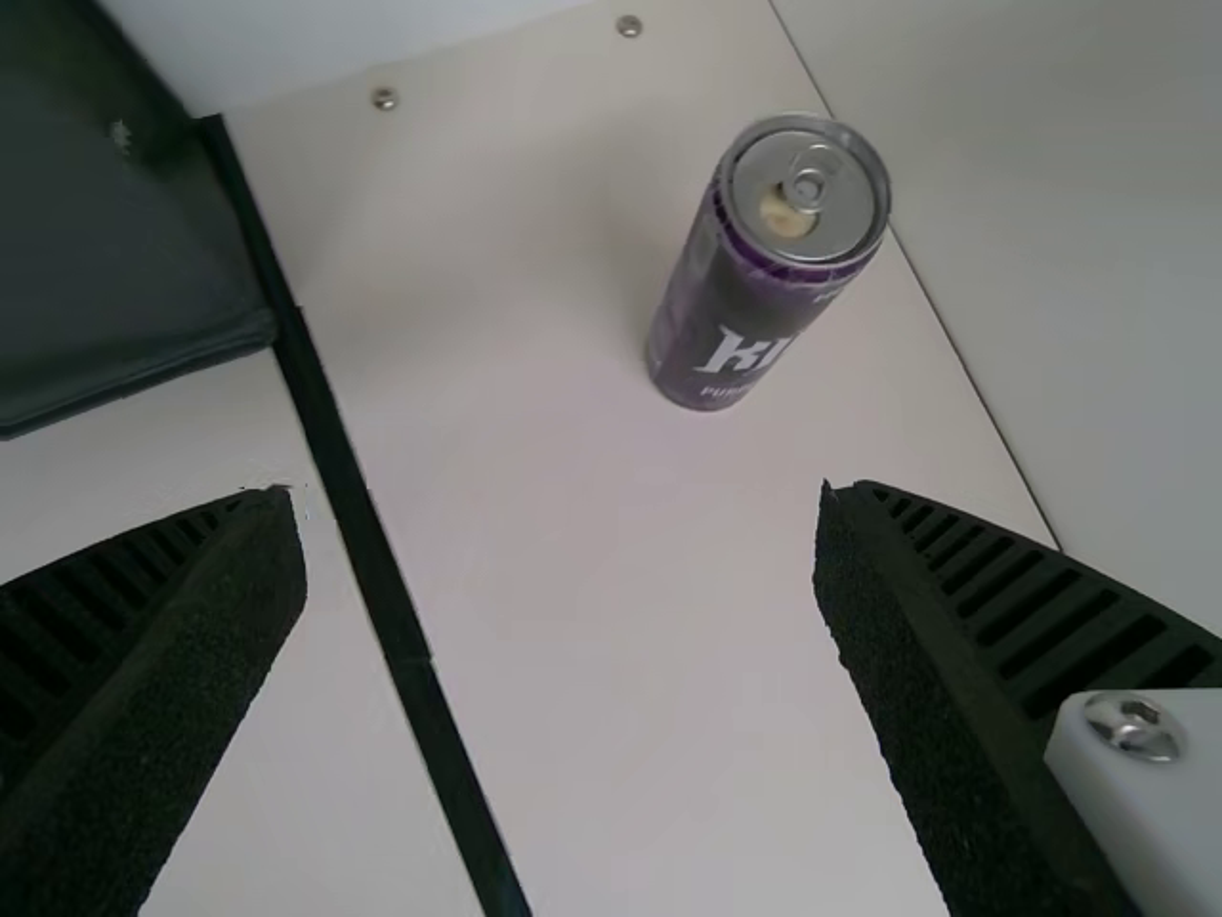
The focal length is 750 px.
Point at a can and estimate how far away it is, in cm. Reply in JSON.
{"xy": [795, 209], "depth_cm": 22.4}
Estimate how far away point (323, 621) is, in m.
0.327
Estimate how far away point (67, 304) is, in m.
0.281
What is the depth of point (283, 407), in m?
0.345
